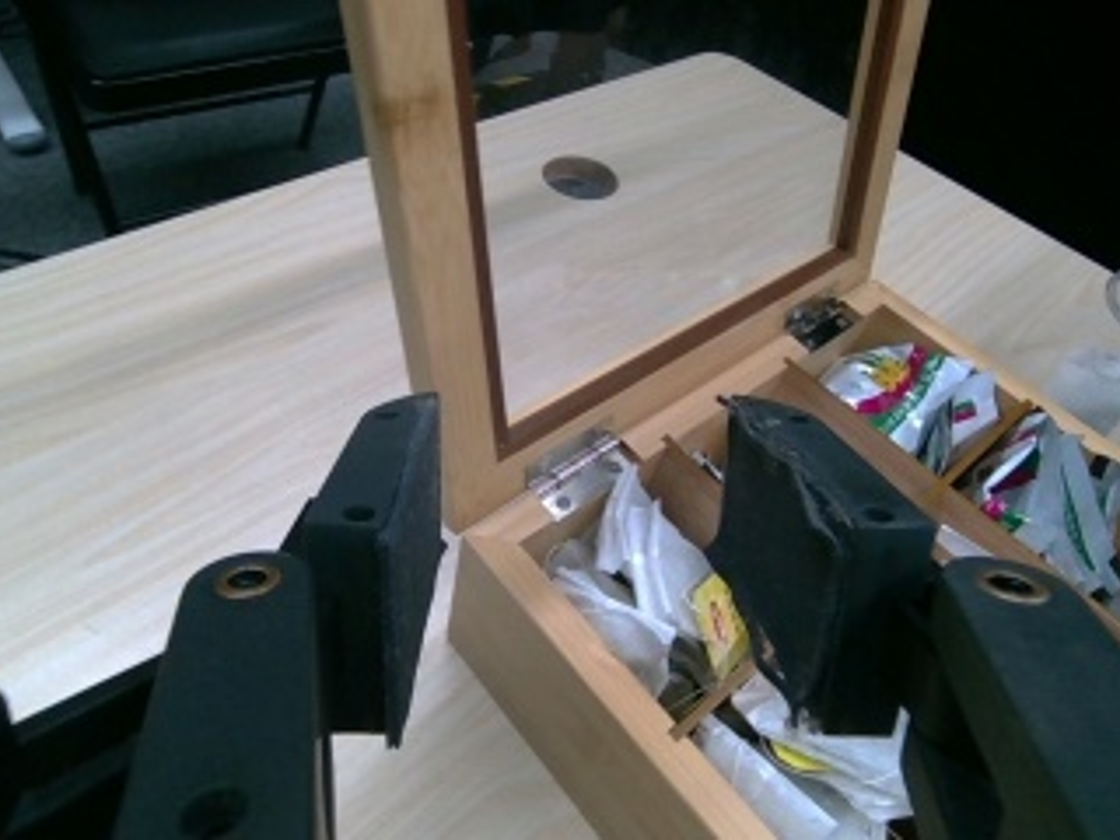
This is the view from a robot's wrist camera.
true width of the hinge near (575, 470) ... 2 centimeters
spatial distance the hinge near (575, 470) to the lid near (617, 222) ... 8 centimeters
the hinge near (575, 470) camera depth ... 25 centimeters
